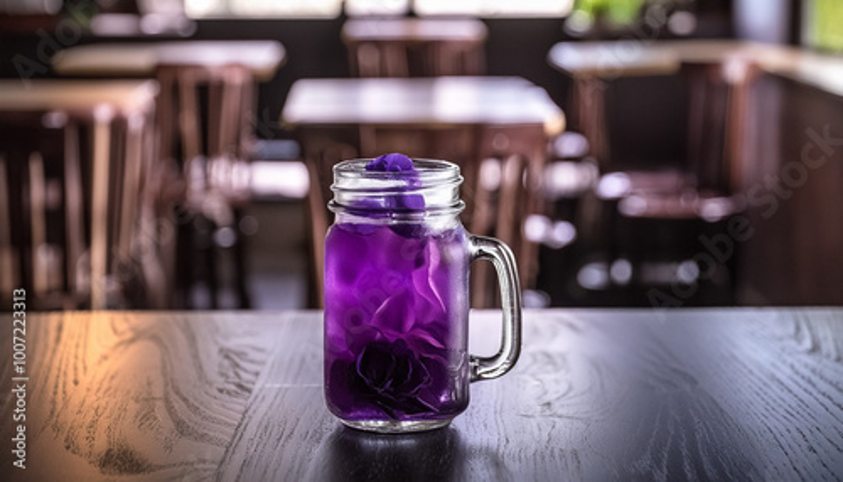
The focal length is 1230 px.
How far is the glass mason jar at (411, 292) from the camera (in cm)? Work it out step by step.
Edges: (418, 158), (418, 431)
Actual span ≈ 17.7 cm
Span in pixels = 431 − 158 = 273 px
Depth = focal length × actual span / span in pixels = 1230 × 17.7 / 273 = 79.7 cm
